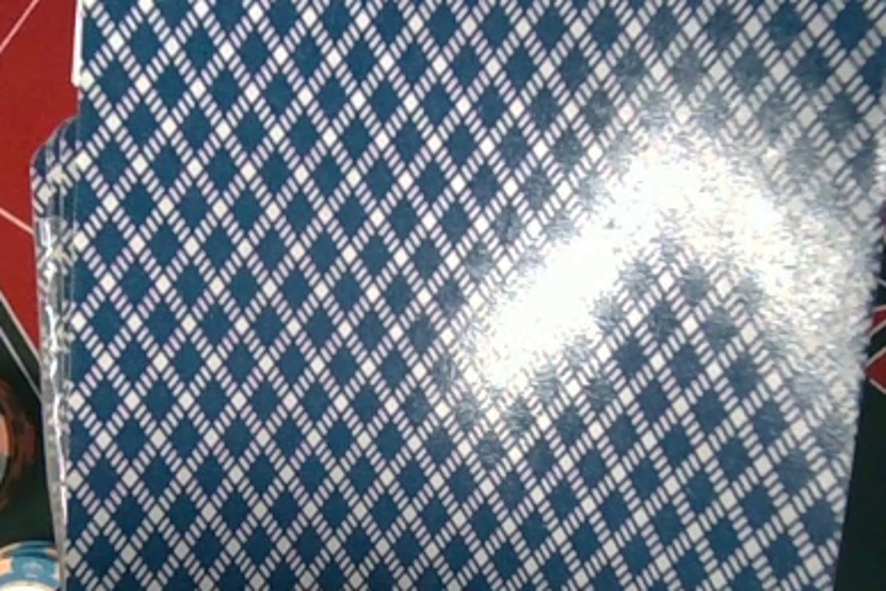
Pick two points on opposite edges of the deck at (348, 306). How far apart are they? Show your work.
Real span ~ 6.1 cm
Opposite edges: (42, 306), (868, 306)
Span in the image = 868 - 42 = 826 px
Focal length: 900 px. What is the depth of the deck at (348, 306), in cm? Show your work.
Distance from the camera = focal length * real span / span in the image = 900 * 6.1 / 826 = 6.6 cm
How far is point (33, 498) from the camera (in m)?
0.227
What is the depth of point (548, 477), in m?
0.065
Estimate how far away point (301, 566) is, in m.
0.069
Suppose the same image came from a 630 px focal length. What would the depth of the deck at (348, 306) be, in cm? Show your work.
Distance from the camera = focal length * real span / span in the image = 630 * 6.1 / 826 = 4.7 cm
